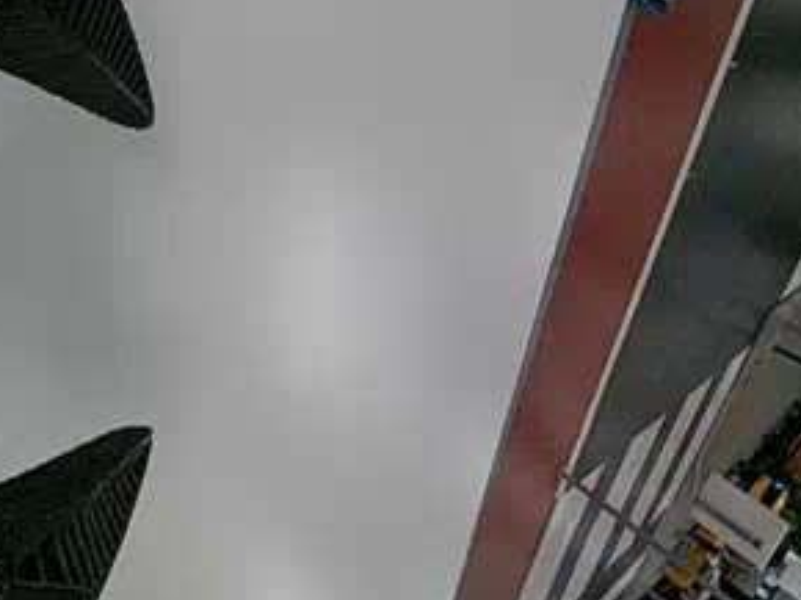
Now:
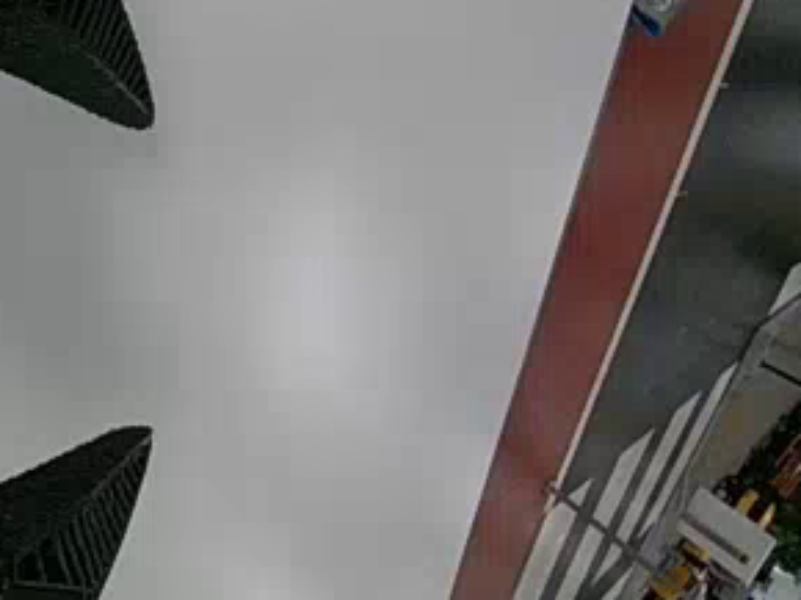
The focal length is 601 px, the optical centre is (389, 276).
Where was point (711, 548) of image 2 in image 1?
[724, 533]
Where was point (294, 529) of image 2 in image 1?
[304, 493]
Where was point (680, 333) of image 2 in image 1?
[691, 317]
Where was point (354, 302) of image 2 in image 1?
[361, 261]
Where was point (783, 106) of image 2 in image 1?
[793, 85]
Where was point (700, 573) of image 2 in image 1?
[713, 559]
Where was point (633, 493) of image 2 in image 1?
[646, 478]
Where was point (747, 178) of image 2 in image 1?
[757, 159]
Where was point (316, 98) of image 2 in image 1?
[318, 47]
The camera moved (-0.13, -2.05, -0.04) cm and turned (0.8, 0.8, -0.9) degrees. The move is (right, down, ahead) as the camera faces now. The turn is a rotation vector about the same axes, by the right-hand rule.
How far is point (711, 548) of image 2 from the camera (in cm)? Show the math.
In image 1: (724, 533)
Lens distortion: small
Without the rotation = (724, 533) rotated by (-0.8, -0.8, 0.9) degrees = (711, 546)
Shift in y = 546 - 548 = -2 px, too small to triangulate
Depth ≈ 660.9 cm
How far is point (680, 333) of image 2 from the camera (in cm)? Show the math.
In image 1: (691, 317)
Lens distortion: small
Without the rotation = (691, 317) rotated by (-0.8, -0.8, 0.9) degrees = (680, 330)
Shift in y = 330 - 333 = -3 px, too small to triangulate
Depth ≈ 396.5 cm
